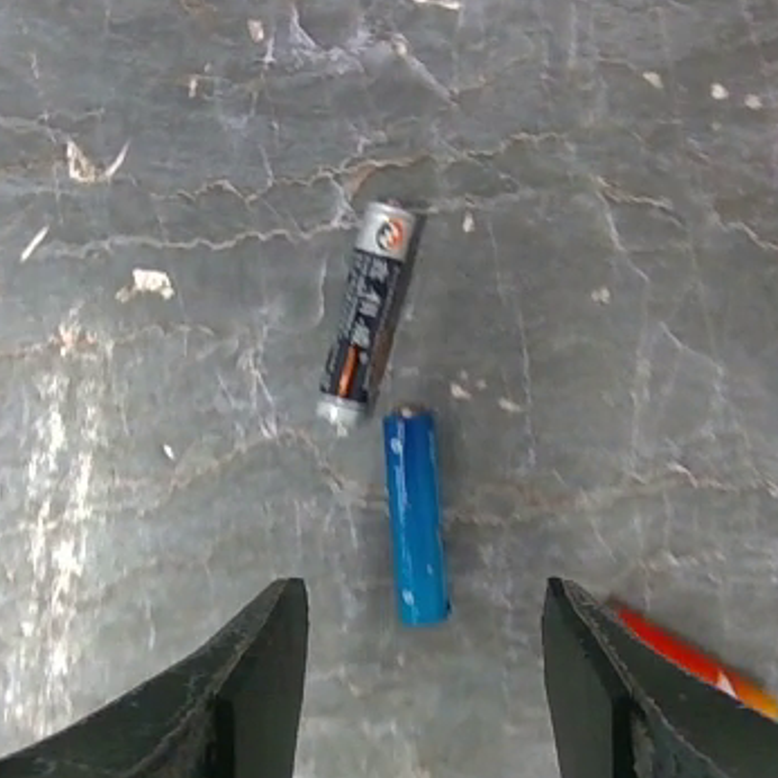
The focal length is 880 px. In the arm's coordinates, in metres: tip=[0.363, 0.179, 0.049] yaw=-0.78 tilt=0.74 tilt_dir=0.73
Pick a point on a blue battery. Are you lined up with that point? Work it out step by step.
Blue battery: pixel (419, 518)
Going straight down, the gripper lands at: (414, 565)
Gap right in the picture ≈ 0.001 m
Gap up in the picture ≈ 0.010 m
Picture right, in the arm's axes = (cos(yaw), sin(yaw)) = (cos(-0.78), sin(-0.78)) = (0.711, -0.703)
Picture up, in the arm's axes = (-sin(yaw), cos(yaw)) = (0.703, 0.711)
Move = gap right × picture right + gap up × picture up = 0.001 × (0.711, -0.703) + 0.010 × (0.703, 0.711) = (0.008, 0.006) m
Target = tip + move = (0.363, 0.179) + (0.008, 0.006) = (0.371, 0.185) m
Length of the move = √(0.008² + 0.006²) = 0.010 m
Lined up (within 0.02 m)? 0.010 < 0.02, so yes
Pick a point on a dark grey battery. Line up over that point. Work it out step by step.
Dark grey battery: pixel (367, 315)
Going straight down, the gripper lands at: (414, 565)
Gap right in the picture ≈ -0.008 m
Gap up in the picture ≈ 0.048 m
Picture right, in the arm's axes = (cos(yaw), sin(yaw)) = (cos(-0.78), sin(-0.78)) = (0.711, -0.703)
Picture up, in the arm's axes = (-sin(yaw), cos(yaw)) = (0.703, 0.711)
Move = gap right × picture right + gap up × picture up = -0.008 × (0.711, -0.703) + 0.048 × (0.703, 0.711) = (0.028, 0.040) m
Target = tip + move = (0.363, 0.179) + (0.028, 0.040) = (0.391, 0.219) m
Length of the move = √(0.028² + 0.040²) = 0.049 m
Lined up already (within 0.02 m)? 0.049 ≥ 0.02, so no
